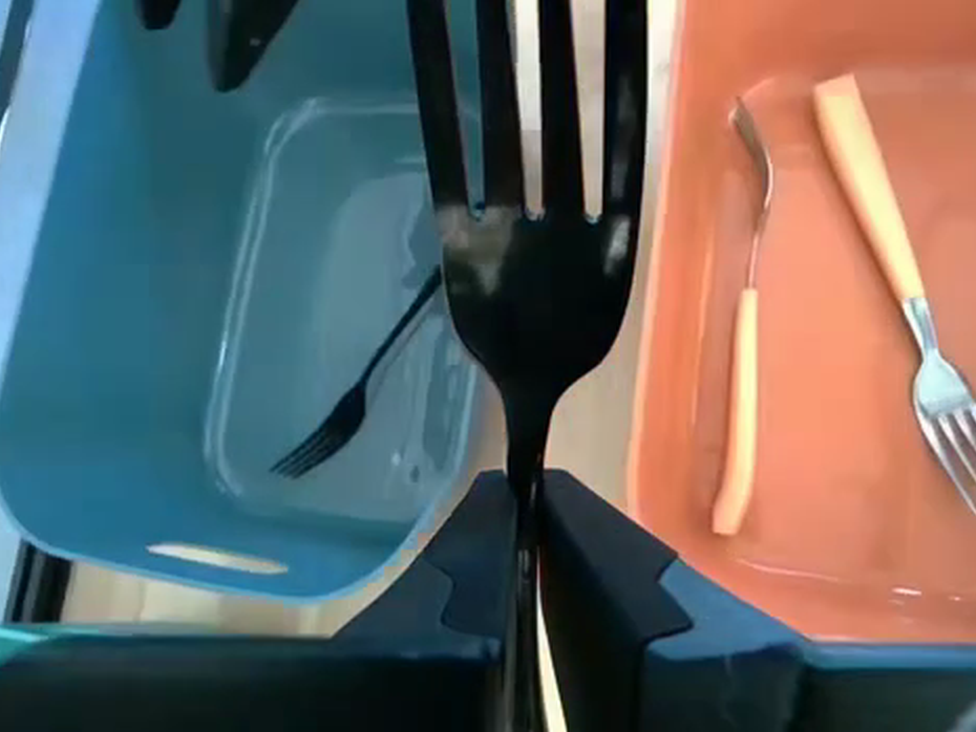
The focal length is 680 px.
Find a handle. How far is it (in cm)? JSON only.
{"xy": [840, 112], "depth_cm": 31.1}
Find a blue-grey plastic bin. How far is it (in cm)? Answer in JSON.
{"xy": [234, 259], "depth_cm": 37.5}
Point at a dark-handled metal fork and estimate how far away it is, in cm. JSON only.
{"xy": [538, 269], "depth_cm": 9.8}
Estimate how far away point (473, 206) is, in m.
0.098
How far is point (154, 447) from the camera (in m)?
0.323
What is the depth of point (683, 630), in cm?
5.9
